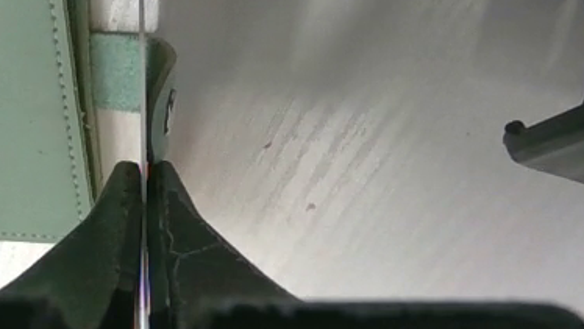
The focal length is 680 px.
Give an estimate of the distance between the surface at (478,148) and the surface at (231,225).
Around 2.6in.
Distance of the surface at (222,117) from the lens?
About 6.8in from the camera.
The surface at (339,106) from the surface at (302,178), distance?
Estimated: 0.9in.
